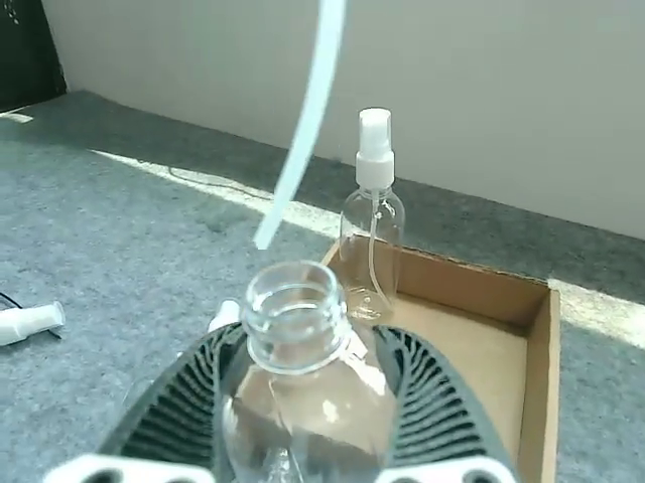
Q1. So how far away from us is the spot at pixel (x=27, y=224) in this picture? Tell me briefly.
A1. It's 40.8 centimeters away.

Q2. The spot at pixel (x=433, y=425) is less than 10 centimeters from camera, true?
A2. Yep

Q3. How much distance separates the camera from the spot at pixel (x=564, y=113)? Tell me briefly.
A3. That's 39.3 centimeters.

